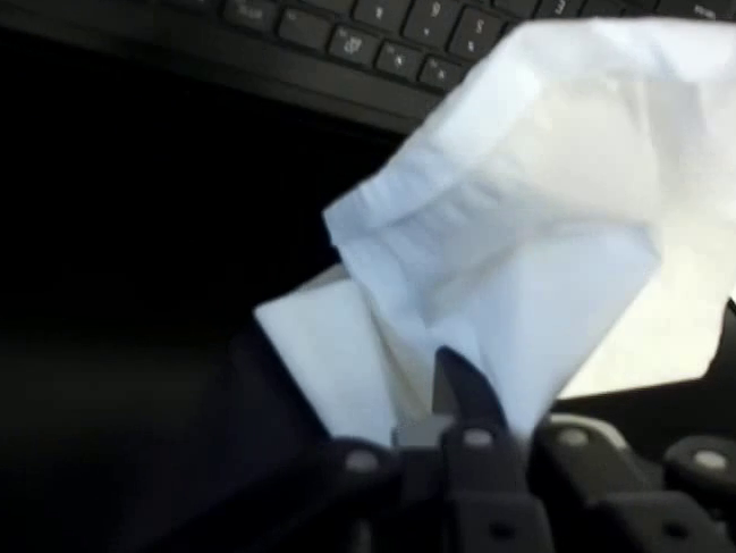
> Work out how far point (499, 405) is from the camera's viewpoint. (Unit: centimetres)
14.2 centimetres
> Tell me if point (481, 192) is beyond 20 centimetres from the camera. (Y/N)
N
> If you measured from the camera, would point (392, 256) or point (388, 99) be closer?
point (392, 256)
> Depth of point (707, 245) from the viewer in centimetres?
16.4 centimetres
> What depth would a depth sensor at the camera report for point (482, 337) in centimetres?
15.8 centimetres
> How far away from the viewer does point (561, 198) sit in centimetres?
15.7 centimetres
